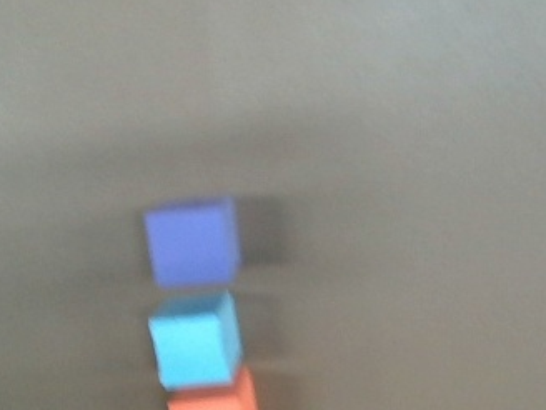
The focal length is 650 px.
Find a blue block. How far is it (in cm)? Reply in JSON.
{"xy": [195, 332], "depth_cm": 53.5}
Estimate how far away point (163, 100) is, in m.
0.55
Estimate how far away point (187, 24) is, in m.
0.53
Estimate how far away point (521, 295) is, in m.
0.58
